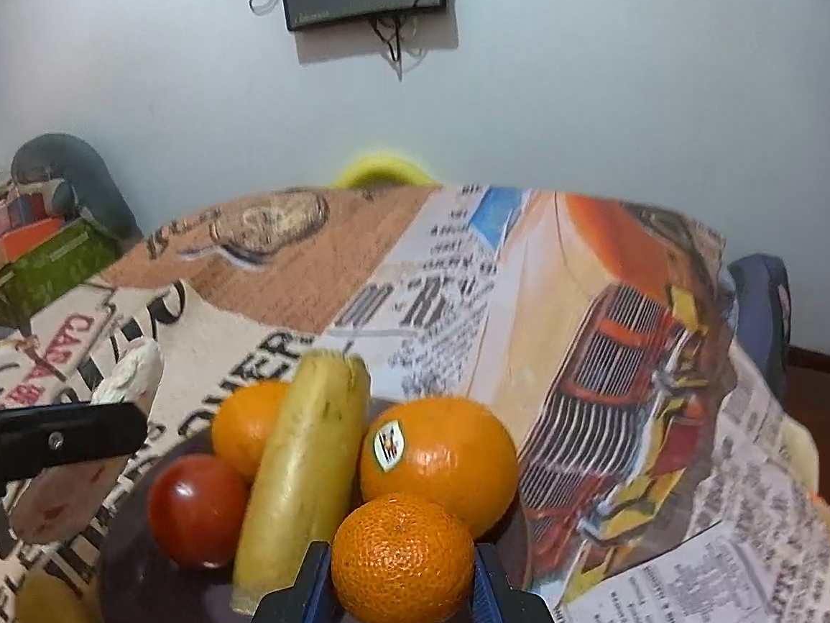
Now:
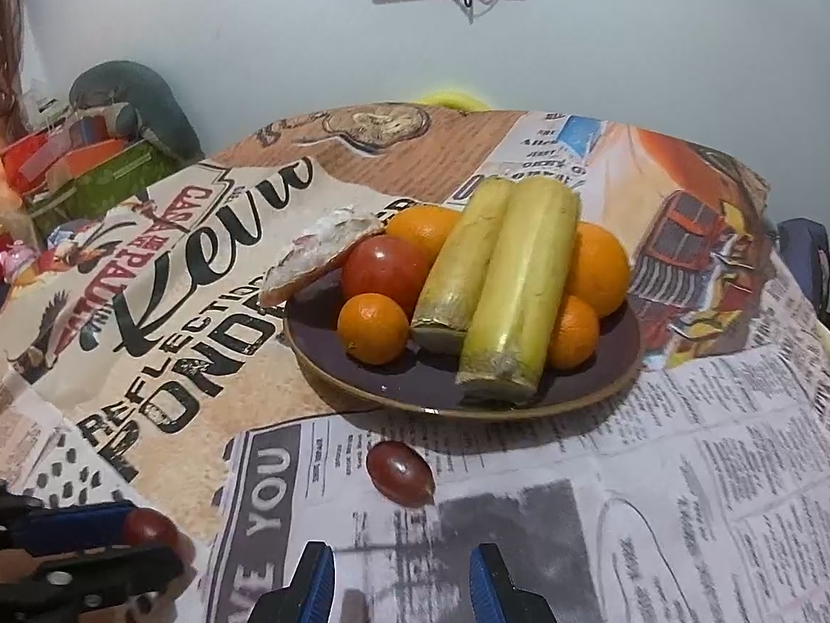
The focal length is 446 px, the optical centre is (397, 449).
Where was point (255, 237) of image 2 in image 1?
hidden
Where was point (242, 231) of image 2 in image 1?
hidden
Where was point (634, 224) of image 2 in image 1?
[550, 348]
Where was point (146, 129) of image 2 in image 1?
[82, 207]
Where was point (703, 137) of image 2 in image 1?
[649, 181]
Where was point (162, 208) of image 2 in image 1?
[44, 344]
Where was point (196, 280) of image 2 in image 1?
hidden
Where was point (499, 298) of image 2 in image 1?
hidden
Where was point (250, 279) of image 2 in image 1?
hidden
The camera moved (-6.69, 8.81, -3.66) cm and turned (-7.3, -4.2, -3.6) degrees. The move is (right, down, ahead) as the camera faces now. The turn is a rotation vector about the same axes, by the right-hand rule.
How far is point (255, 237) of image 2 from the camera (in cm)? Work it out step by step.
Match in image 1: hidden, so can't triangulate
Depth ≈ 33.2 cm
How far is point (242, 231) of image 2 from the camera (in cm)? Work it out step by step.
Match in image 1: hidden, so can't triangulate
Depth ≈ 32.8 cm
